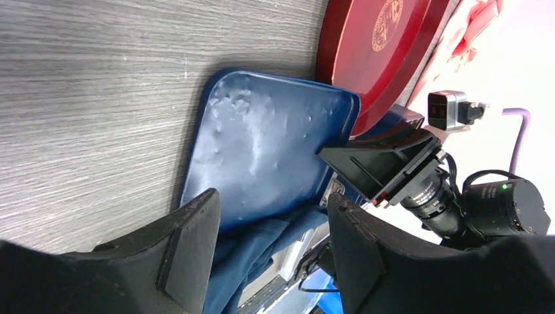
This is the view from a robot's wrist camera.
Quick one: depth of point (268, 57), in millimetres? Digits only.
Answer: 232
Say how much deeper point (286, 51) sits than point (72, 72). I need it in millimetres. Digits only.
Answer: 110
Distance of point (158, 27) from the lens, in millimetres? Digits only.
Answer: 155
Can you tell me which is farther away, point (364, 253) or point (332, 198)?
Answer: point (332, 198)
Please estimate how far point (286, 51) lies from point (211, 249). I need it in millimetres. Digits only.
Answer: 184
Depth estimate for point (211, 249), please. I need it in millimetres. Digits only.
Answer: 126
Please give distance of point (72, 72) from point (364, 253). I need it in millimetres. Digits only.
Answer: 153
